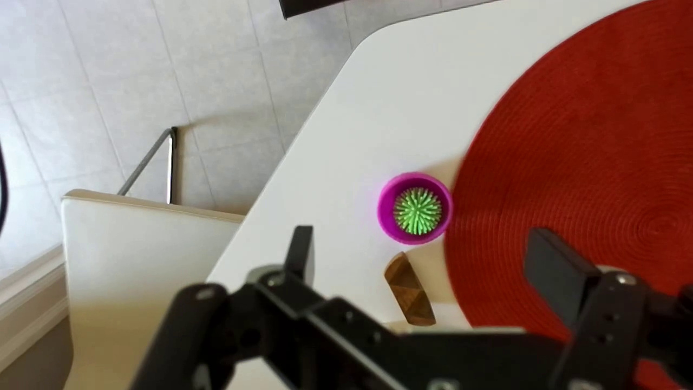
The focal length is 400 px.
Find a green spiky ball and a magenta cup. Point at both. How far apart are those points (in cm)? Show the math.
Green spiky ball: pixel (417, 203), depth ≈ 31.0 cm
Magenta cup: pixel (412, 179), depth ≈ 30.7 cm
Offset across the image ≈ 1.9 cm
Depth offset = 31.0 − 30.7 = 0.3 cm
Straight-line distance = √(offset across the image² + depth offset²) = √(1.9² + 0.3²) = 1.9 cm
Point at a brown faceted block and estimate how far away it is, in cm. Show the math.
Pixel: (400, 277)
Opposite edges: (396, 298), (421, 286)
Span in the image = √((421 − 396)² + (298 − 286)²) = 28 px
Actual span ≈ 2.5 cm
Distance = focal length × actual span ÷ span in the image = 400 × 2.5 ÷ 28 = 35.7 cm
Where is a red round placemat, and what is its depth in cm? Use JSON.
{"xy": [576, 168], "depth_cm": 32.5}
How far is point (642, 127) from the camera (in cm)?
31.5
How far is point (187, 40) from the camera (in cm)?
102.1
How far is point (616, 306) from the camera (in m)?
0.097
